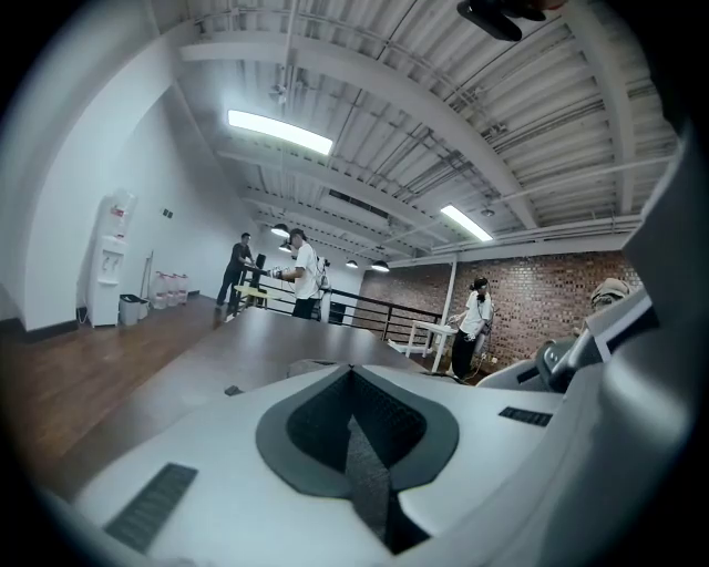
The range from the camera to the point at (226, 226) is 3.38 m.
The range from the camera to the point at (392, 230) is 4.16 m.
The range from the camera to the point at (325, 187) is 3.40 m.
The range from the camera to the point at (458, 306) is 3.64 m.
The range from the camera to the point at (294, 176) is 3.14 m.
The range from the camera to the point at (255, 236) is 5.06 m.
The segment joining the point at (294, 176) and the point at (392, 230) has a length of 2.69 m.
